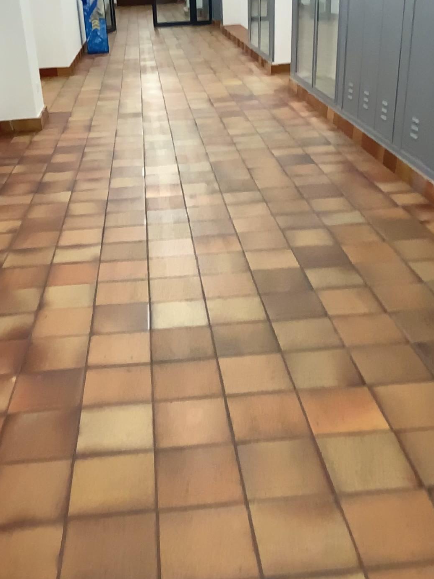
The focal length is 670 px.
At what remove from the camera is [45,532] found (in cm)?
178

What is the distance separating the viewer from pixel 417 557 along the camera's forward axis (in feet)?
5.56

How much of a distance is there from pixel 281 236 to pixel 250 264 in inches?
16.6

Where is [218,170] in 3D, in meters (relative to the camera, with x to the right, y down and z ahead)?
(0.01, -0.85, 4.80)

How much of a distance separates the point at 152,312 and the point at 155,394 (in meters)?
0.61

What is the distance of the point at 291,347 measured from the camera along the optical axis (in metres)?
2.62

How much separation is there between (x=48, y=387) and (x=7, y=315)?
0.64 meters

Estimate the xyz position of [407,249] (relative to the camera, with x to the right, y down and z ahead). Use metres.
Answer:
(0.98, -0.21, 3.48)

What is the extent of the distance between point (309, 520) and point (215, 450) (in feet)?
1.26

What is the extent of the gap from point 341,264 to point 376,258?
196 mm

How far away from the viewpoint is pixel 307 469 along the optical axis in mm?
1988

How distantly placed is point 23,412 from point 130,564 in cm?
78

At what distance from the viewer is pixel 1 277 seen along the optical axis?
327cm

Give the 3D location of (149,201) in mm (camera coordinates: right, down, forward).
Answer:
(-428, -556, 4247)

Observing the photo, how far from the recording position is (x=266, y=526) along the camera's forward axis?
179 centimetres

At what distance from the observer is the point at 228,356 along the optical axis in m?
2.57

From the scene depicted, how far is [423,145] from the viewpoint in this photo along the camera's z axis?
410 centimetres

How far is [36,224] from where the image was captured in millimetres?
3952
